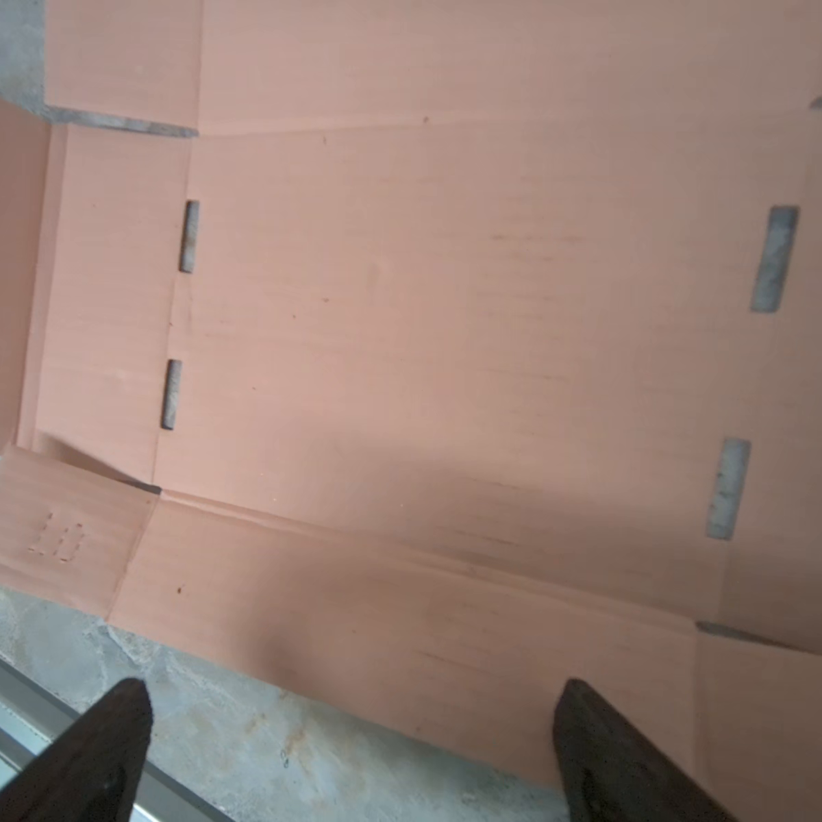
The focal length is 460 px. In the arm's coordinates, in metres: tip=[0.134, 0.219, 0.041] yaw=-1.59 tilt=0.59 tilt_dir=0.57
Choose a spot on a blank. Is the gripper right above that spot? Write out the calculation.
Blank: pixel (457, 320)
Where the gripper would land: (359, 675)
Offset right in the image ≈ 0.021 m
Offset up in the image ≈ 0.078 m
Image right, in the arm's axes = (cos(yaw), sin(yaw)) = (cos(-1.59), sin(-1.59)) = (-0.019, -1.000)
Image up, in the arm's axes = (-sin(yaw), cos(yaw)) = (1.000, -0.019)
Move = offset right · image right + offset up · image up = 0.021 · (-0.019, -1.000) + 0.078 · (1.000, -0.019) = (0.078, -0.022) m
Goal = tip + move = (0.134, 0.219) + (0.078, -0.022) = (0.212, 0.197) m
Length of the move = √(0.078² + (-0.022)²) = 0.081 m
Lined up (within 0.02 m)? 0.081 ≥ 0.02, so no
